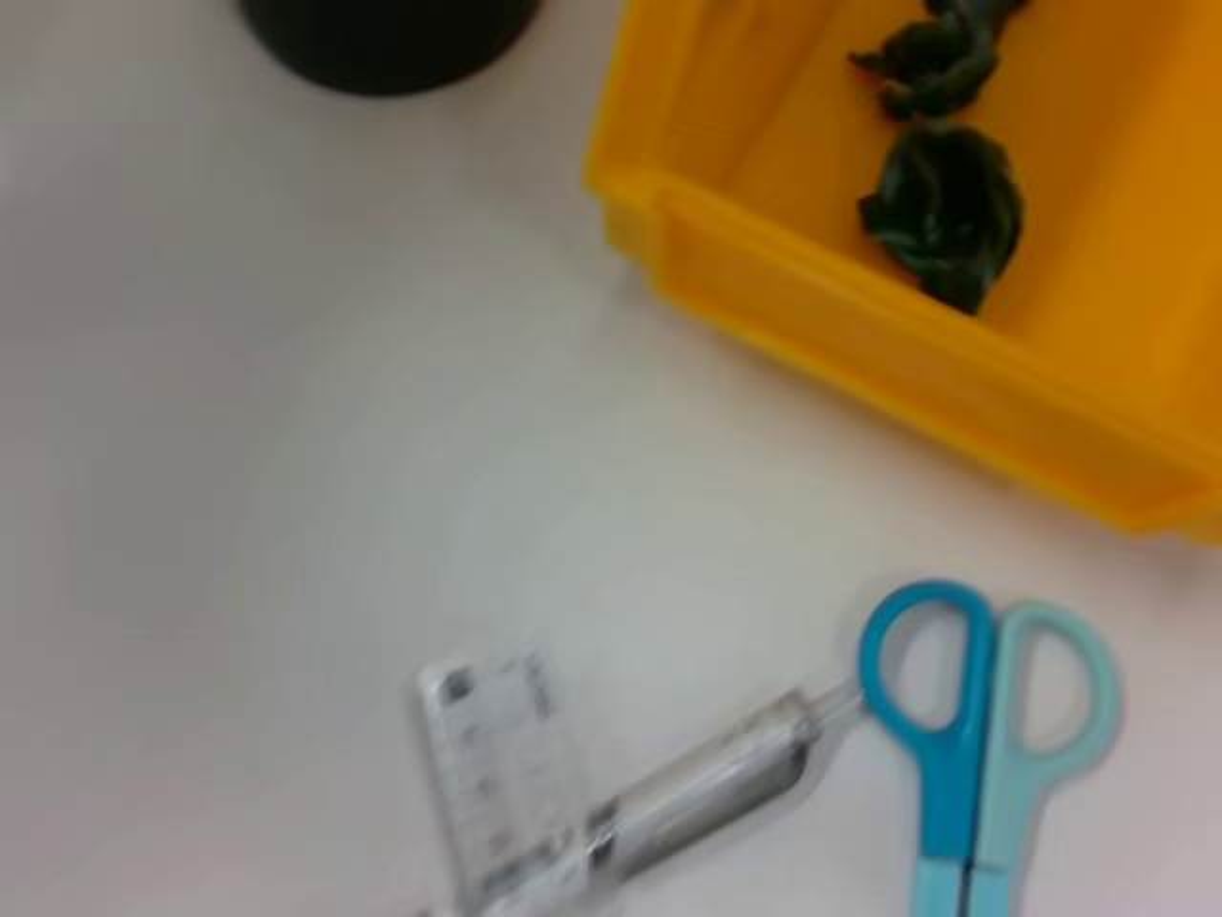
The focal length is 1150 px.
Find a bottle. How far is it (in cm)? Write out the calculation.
Location: (350, 46)
Endpoints: (268, 47), (508, 47)
Size in the image = 508 - 268 = 240 px
Physical size ~ 5.7 cm
Distance = focal length * physical size / size in the image = 1150 * 5.7 / 240 = 27.3 cm
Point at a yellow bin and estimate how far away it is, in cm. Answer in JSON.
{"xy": [739, 144], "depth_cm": 25.8}
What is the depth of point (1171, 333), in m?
0.259
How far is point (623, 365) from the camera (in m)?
0.265
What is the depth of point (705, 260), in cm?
21.8
